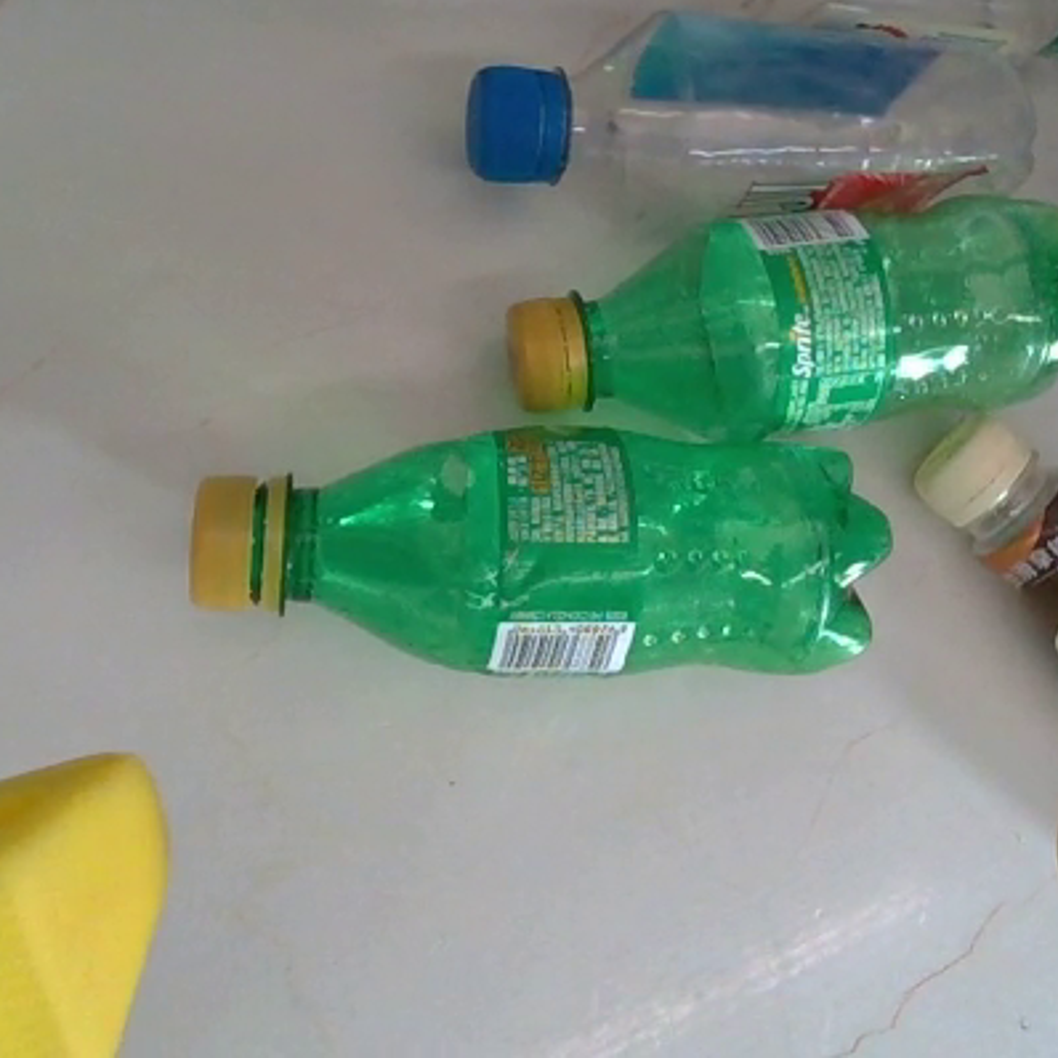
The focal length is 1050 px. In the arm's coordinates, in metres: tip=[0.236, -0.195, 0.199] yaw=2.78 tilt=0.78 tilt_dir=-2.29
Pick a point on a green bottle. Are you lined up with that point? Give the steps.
Green bottle: pixel (525, 551)
Spot straight below the gripper: (378, 744)
Error right in the picture ~ 0.022 m
Error up in the picture ~ 0.040 m
Picture right, in the arm's axes = (cos(yaw), sin(yaw)) = (cos(2.78), sin(2.78)) = (-0.935, 0.354)
Picture up, in the arm's axes = (-sin(yaw), cos(yaw)) = (-0.354, -0.935)
Move = error right * picture right + error up * picture up = 0.022 * (-0.935, 0.354) + 0.040 * (-0.354, -0.935) = (-0.035, -0.030) m
New position = tip + move = (0.236, -0.195) + (-0.035, -0.030) = (0.201, -0.225) m
Distance to move = sqrt((-0.035)**2 + (-0.030)**2) = 0.046 m
Lined up (within 0.02 m)? 0.046 >= 0.02, so no
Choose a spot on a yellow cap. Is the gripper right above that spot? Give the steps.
Yellow cap: pixel (548, 338)
Spot straight below the gripper: (378, 744)
Error right in the picture ~ 0.034 m
Error up in the picture ~ 0.099 m
Picture right, in the arm's axes = (cos(yaw), sin(yaw)) = (cos(2.78), sin(2.78)) = (-0.935, 0.354)
Picture up, in the arm's axes = (-sin(yaw), cos(yaw)) = (-0.354, -0.935)
Move = error right * picture right + error up * picture up = 0.034 * (-0.935, 0.354) + 0.099 * (-0.354, -0.935) = (-0.067, -0.081) m
New position = tip + move = (0.236, -0.195) + (-0.067, -0.081) = (0.169, -0.276) m
Distance to move = sqrt((-0.067)**2 + (-0.081)**2) = 0.105 m
Lined up (within 0.02 m)? 0.105 >= 0.02, so no
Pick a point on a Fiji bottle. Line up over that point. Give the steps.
Fiji bottle: pixel (703, 112)
Spot straight below the gripper: (378, 744)
Error right in the picture ~ 0.070 m
Error up in the picture ~ 0.157 m
Picture right, in the arm's axes = (cos(yaw), sin(yaw)) = (cos(2.78), sin(2.78)) = (-0.935, 0.354)
Picture up, in the arm's axes = (-sin(yaw), cos(yaw)) = (-0.354, -0.935)
Move = error right * picture right + error up * picture up = 0.070 * (-0.935, 0.354) + 0.157 * (-0.354, -0.935) = (-0.121, -0.122) m
New position = tip + move = (0.236, -0.195) + (-0.121, -0.122) = (0.115, -0.317) m
Distance to move = sqrt((-0.121)**2 + (-0.122)**2) = 0.172 m
Lined up to begin with (within 0.02 m)? 0.172 >= 0.02, so no
